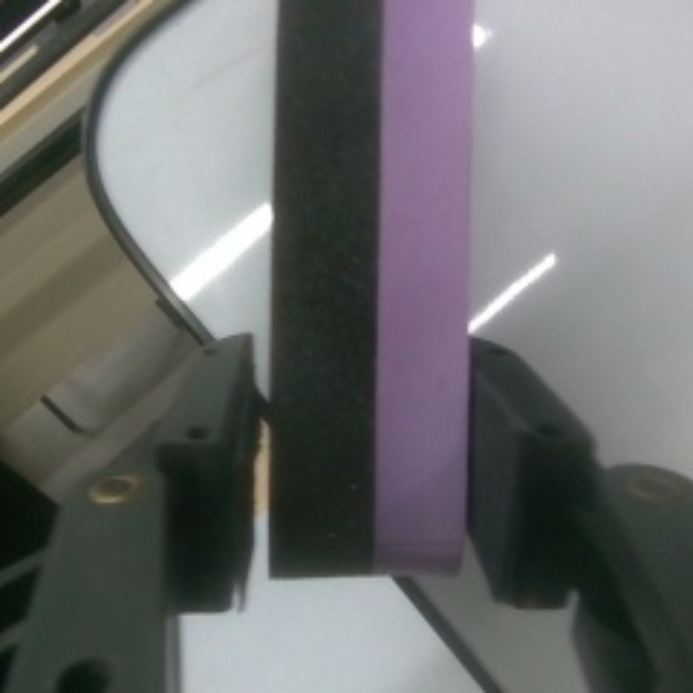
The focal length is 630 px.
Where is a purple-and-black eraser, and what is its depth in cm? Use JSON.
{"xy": [371, 197], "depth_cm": 8.4}
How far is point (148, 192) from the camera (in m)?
0.139
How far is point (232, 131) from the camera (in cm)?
13.8
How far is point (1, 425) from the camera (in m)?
1.442
